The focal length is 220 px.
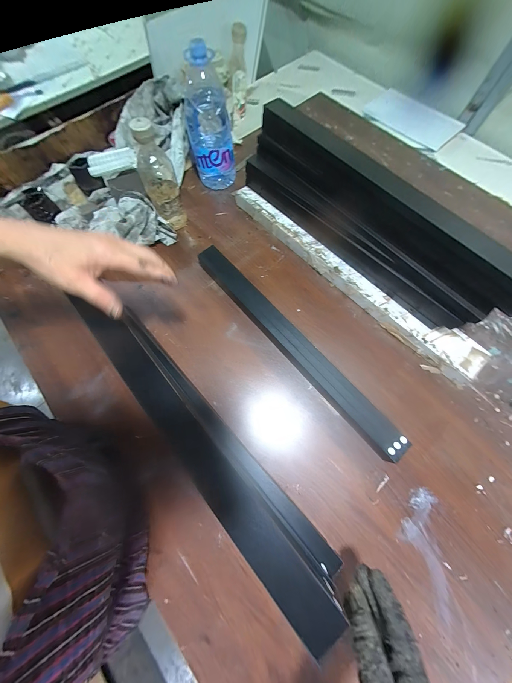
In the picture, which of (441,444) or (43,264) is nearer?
(43,264)

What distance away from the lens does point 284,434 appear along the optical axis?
428 millimetres

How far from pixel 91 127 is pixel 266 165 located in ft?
1.775

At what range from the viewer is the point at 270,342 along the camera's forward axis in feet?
1.597

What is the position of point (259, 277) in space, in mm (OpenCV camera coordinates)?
(8, -155, 541)

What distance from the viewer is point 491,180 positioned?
2.103 ft

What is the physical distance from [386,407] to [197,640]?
1.553 ft

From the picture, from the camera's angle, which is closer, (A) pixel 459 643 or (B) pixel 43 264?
(B) pixel 43 264

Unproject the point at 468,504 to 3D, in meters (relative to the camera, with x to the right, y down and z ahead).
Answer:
(0.367, 0.282, 0.389)

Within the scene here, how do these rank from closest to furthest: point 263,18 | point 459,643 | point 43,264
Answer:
point 43,264 → point 459,643 → point 263,18

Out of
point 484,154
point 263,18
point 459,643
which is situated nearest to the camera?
point 459,643

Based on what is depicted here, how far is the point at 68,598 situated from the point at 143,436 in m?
0.268

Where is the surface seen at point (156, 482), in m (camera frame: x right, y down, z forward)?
(-0.172, 0.243, 0.389)

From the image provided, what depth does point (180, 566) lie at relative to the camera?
360 millimetres

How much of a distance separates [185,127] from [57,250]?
1.784 feet

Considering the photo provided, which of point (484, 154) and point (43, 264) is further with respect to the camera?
point (484, 154)

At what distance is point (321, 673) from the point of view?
0.317m

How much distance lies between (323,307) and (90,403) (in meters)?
0.526

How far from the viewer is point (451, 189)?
601mm

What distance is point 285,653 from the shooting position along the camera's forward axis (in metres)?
0.323

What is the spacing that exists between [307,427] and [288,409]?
4.7 centimetres

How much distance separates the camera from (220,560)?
14.38 inches

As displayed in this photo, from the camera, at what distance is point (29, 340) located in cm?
47.8
